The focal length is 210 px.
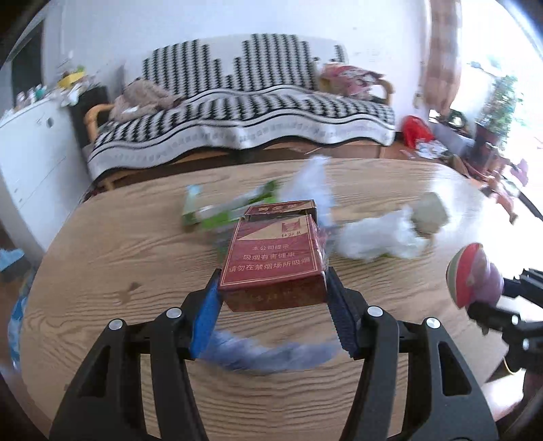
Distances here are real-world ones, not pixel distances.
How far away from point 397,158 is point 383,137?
0.740 meters

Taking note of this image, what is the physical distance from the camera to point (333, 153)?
114.2cm

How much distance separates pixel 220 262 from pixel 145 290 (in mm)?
110

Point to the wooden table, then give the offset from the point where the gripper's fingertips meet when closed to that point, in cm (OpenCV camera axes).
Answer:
(112, 258), offset (-25.1, 2.5, 12.3)

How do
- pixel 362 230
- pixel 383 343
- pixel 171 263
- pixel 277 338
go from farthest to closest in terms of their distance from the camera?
1. pixel 171 263
2. pixel 362 230
3. pixel 277 338
4. pixel 383 343

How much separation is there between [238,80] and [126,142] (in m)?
0.797

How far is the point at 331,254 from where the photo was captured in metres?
0.265

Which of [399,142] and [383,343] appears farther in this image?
[399,142]

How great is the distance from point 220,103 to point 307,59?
790 millimetres

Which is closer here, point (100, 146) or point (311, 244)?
point (311, 244)

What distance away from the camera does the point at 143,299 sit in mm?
211

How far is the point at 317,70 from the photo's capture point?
3.754 feet

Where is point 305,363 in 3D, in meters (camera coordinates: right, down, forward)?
(0.032, 0.138, 0.164)

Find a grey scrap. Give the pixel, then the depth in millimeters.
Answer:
[429,217], 260 millimeters

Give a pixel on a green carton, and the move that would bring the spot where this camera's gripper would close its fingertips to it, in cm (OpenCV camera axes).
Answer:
[217, 214], offset (-7.0, -4.2, 13.4)

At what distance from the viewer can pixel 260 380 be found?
0.153 m

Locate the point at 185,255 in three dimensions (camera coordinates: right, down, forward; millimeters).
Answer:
(-118, 48, 265)

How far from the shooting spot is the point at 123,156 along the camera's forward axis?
747 mm

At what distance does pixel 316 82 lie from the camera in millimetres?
1196

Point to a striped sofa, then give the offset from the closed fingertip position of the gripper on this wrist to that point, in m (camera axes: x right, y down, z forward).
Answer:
(244, 112), offset (-0.118, -0.502, 0.685)

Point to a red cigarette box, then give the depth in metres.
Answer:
(275, 258), 0.115 metres

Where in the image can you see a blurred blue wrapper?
[265, 353]

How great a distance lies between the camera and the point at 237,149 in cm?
85.7
